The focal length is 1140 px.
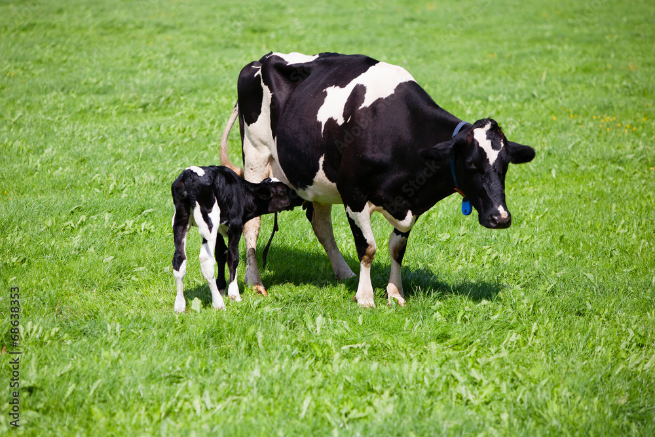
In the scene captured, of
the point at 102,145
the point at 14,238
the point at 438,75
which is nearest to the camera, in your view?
the point at 14,238

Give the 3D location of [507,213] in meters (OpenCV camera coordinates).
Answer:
(1.53, -0.04, 9.73)

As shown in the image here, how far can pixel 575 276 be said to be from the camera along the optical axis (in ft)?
42.1

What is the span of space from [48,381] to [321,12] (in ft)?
129

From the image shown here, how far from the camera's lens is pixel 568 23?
44.8 meters

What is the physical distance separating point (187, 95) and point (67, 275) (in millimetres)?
15247

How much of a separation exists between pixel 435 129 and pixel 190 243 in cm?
481

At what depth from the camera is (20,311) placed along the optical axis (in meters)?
10.7

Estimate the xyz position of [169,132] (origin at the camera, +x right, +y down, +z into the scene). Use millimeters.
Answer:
(-3128, -1697, 22531)

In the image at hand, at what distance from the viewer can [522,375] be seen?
9.02 metres

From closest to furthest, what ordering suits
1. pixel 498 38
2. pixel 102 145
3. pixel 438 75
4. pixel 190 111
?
pixel 102 145
pixel 190 111
pixel 438 75
pixel 498 38

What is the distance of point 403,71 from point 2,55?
75.4 ft

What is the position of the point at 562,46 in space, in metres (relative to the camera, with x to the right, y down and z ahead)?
(7.85, -5.72, 37.97)

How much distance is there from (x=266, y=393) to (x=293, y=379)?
343 millimetres

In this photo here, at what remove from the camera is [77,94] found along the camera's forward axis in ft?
87.9

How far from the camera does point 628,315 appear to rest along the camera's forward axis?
1103 centimetres

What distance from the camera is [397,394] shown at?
8.54 meters

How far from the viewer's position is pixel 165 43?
3706 centimetres

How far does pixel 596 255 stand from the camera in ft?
45.8

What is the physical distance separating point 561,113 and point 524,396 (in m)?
18.6

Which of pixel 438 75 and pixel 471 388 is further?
pixel 438 75

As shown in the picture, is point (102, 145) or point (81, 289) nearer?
point (81, 289)
